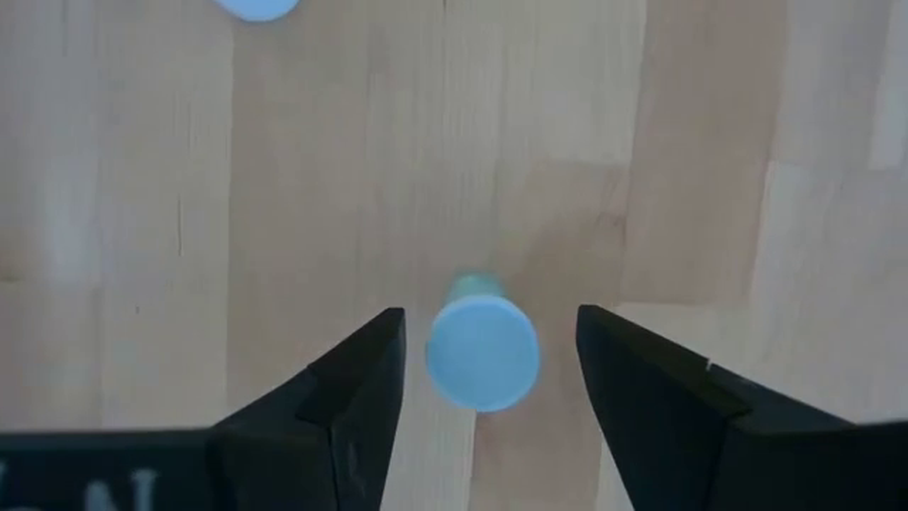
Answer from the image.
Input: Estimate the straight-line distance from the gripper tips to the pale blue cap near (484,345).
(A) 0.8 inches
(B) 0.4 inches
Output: (B) 0.4 inches
